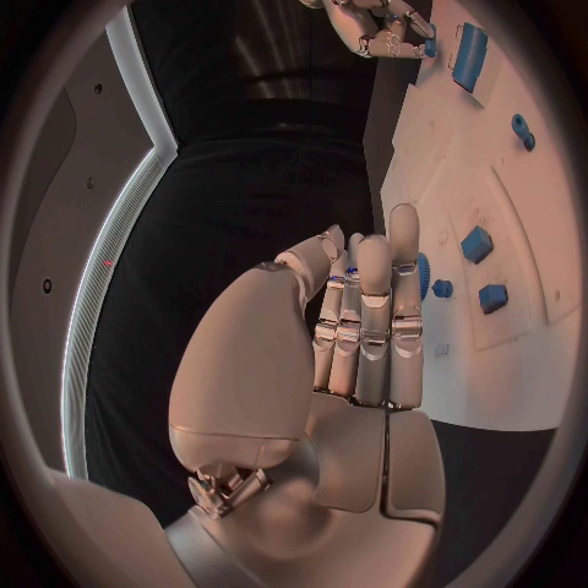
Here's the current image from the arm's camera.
1. So how far away from us is the surface at <403, 145> in this picture?
8.1 in
2. Compute the depth of the surface at <339, 181> in camera coordinates.
34.2 in
3. Which is nearer in depth, the surface at <304, 190> or the surface at <195, 126>?
the surface at <304, 190>
4. depth from camera for the surface at <335, 113>
37.7 in
5. Check whether the surface at <164, 179> lies at a greater depth than the surface at <293, 203>. Answer yes or no.
yes
